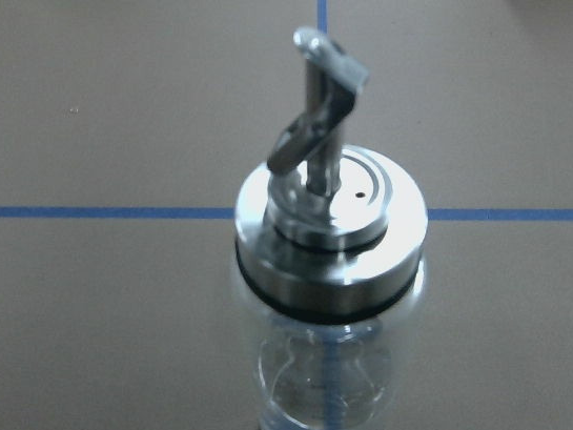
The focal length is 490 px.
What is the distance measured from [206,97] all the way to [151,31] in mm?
137

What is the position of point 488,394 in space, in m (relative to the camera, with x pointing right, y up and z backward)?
(0.107, -0.096, -0.260)

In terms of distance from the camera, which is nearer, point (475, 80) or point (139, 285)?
point (139, 285)

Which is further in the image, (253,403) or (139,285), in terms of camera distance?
(139,285)

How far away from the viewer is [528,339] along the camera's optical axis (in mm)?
280

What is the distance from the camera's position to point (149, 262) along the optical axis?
12.56 inches

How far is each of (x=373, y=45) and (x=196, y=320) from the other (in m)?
0.334

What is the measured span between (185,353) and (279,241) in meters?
0.181

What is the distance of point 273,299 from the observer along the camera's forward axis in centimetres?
12.6

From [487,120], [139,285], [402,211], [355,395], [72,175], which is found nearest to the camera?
[402,211]

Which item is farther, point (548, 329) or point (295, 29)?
point (295, 29)

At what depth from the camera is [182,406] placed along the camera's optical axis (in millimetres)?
259

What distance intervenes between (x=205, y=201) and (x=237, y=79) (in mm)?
152

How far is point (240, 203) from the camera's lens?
130mm

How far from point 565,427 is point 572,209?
0.157m

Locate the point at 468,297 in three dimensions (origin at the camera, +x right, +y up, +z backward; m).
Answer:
(0.111, -0.050, -0.298)

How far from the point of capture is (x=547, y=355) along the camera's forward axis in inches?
10.74

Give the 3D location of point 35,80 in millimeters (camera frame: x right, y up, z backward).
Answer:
(-236, 127, -455)

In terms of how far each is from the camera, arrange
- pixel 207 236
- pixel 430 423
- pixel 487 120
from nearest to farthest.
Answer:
pixel 430 423 < pixel 207 236 < pixel 487 120

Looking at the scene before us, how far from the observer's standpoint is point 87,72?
0.462m

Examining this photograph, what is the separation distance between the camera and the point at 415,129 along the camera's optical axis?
400 millimetres

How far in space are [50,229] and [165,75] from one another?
7.52 inches

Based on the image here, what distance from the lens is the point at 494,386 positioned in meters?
0.263
